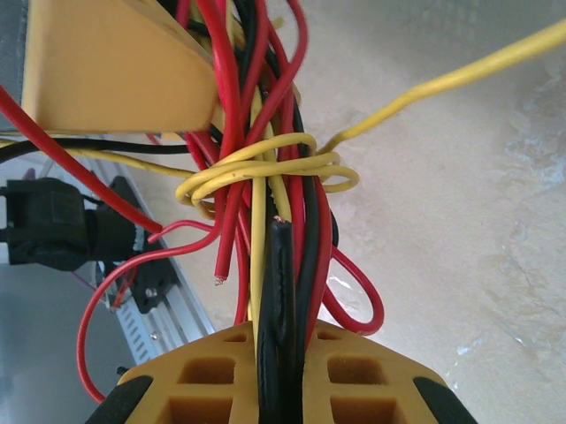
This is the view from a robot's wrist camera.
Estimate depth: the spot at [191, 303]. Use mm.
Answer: roughly 389 millimeters
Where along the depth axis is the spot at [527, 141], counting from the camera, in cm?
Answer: roughly 23.6 centimeters
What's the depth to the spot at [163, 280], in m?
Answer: roughly 0.412 meters
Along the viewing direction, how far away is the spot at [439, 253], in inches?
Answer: roughly 10.1 inches
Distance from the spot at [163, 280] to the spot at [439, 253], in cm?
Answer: roughly 30.5 centimeters
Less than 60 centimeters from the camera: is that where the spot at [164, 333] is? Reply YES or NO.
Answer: YES
